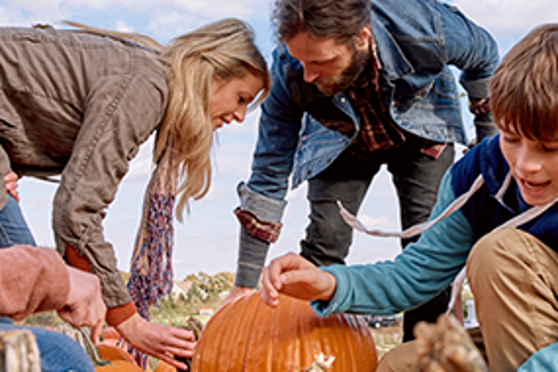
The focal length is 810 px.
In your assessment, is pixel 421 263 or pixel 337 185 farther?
pixel 337 185

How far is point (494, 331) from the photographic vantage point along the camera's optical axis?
2.36 m

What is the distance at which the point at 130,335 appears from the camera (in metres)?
3.44

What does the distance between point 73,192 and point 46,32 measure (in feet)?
2.46

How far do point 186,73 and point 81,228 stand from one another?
81 centimetres

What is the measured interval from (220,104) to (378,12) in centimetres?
87

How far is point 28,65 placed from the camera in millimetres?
3393

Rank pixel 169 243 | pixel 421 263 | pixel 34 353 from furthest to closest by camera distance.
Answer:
1. pixel 169 243
2. pixel 421 263
3. pixel 34 353

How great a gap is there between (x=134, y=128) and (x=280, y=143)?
1125mm

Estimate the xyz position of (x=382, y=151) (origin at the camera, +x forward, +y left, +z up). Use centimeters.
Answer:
(415, -53, 18)

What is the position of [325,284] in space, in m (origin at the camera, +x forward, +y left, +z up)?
(2.87, -0.17, -0.35)

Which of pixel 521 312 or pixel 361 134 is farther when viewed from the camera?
pixel 361 134

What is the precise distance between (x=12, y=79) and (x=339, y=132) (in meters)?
1.54

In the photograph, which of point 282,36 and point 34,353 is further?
point 282,36

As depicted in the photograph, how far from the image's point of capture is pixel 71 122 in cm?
349

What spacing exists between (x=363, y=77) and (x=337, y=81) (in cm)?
17

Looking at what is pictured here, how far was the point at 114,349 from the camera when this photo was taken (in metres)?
4.43

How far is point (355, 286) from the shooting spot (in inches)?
115

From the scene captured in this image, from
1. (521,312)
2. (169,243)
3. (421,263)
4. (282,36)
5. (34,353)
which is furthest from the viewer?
(169,243)

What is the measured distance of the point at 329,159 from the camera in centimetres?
401

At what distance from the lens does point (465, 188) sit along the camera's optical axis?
293cm

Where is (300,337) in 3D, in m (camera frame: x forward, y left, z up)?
(3.05, -0.08, -0.57)

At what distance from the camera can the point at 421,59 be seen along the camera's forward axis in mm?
3918
